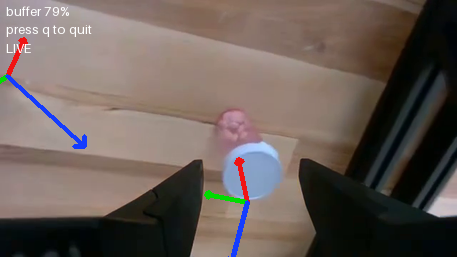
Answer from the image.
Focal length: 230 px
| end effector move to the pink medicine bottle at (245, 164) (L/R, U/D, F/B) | 0.2 inches to the left, 0.3 inches up, 0.3 inches back. |
